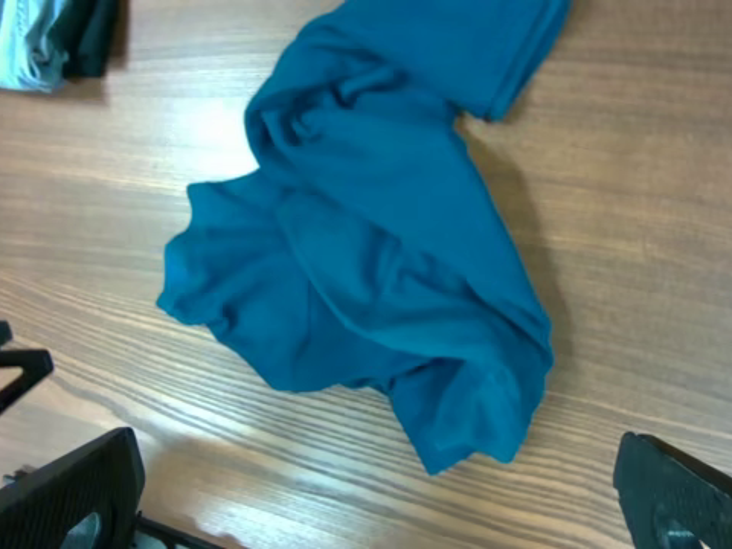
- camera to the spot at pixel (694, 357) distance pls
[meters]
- I'd say 0.365 m.
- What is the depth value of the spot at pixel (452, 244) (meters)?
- The spot at pixel (452, 244) sits about 0.374 m away.
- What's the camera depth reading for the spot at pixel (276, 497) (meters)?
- It's 0.489 m away.
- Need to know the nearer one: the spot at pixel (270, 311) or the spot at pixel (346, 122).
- I'd say the spot at pixel (346, 122).
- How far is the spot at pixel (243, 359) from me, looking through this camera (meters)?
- 0.500 m, roughly.
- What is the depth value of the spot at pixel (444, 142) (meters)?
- Depth: 0.381 m.
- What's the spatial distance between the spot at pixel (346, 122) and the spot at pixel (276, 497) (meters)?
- Looks like 0.361 m.
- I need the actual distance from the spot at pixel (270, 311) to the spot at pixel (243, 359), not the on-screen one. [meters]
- roughly 0.063 m
